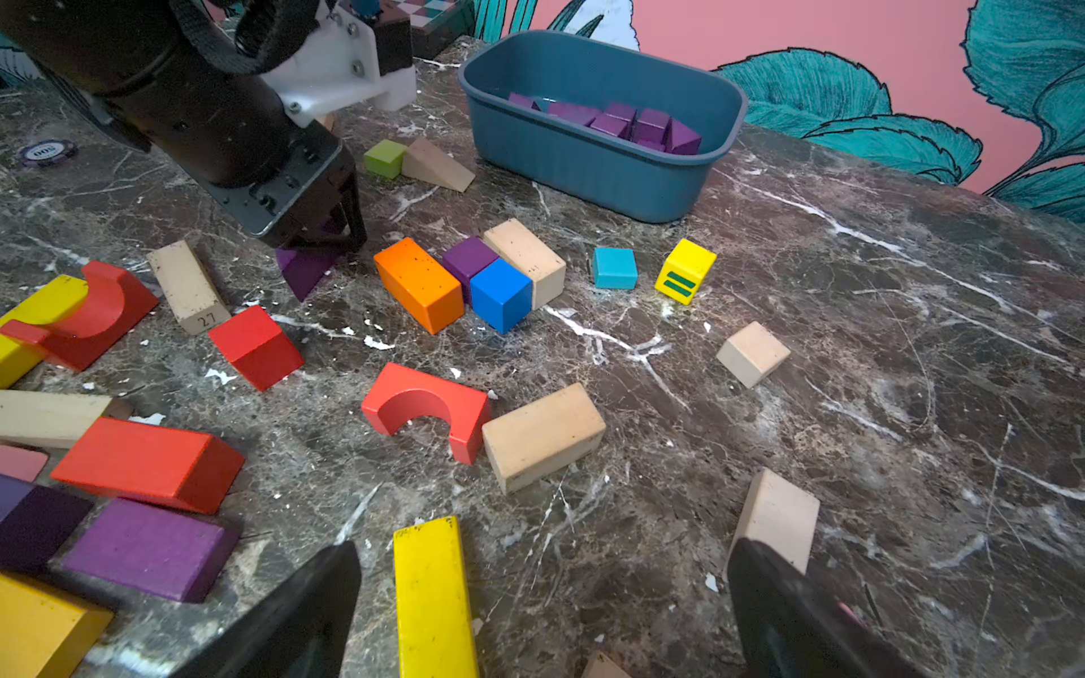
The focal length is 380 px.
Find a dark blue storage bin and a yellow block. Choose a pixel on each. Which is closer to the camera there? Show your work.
Dark blue storage bin: pixel (544, 64), depth ≈ 41.7 cm
Yellow block: pixel (431, 580), depth ≈ 17.0 cm
Compare the depths: 17.0 < 41.7
Answer: yellow block
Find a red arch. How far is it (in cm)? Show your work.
Position in the image: (408, 394)
Edges: (369, 391), (480, 430)
Size in pixels = sqrt((480 - 369)^2 + (430 - 391)^2) = 118 px
True size ≈ 6.3 cm
Depth = focal length * true size / size in pixels = 380 * 6.3 / 118 = 20.3 cm
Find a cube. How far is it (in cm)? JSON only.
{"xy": [250, 340], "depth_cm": 21.6}
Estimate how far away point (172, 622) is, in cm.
16.9
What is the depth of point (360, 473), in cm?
20.8
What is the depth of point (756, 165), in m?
0.41
